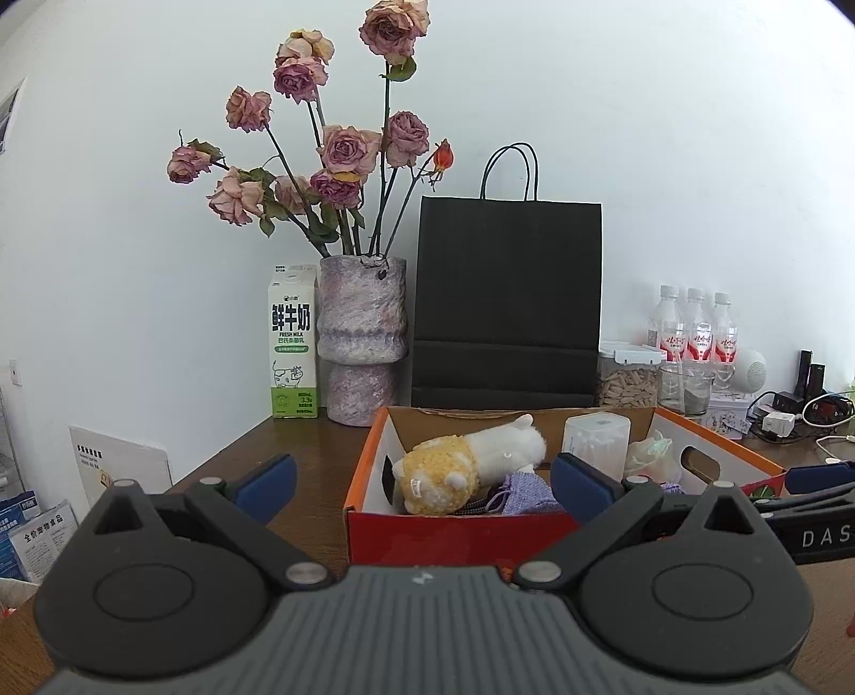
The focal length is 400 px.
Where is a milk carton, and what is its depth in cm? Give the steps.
Location: (292, 315)
Edge pixels: (292, 266), (293, 416)
Apparent span = √((293 - 292)² + (416 - 266)²) = 150 px
True span ≈ 23.1 cm
Depth = focal length · true span / apparent span = 400 · 23.1 / 150 = 61.6 cm
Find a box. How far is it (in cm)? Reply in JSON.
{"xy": [381, 537], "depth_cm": 20.2}
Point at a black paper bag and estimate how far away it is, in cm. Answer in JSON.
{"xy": [508, 276], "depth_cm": 51.8}
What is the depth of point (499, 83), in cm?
56.9
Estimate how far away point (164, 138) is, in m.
0.643
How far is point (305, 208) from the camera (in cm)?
52.2
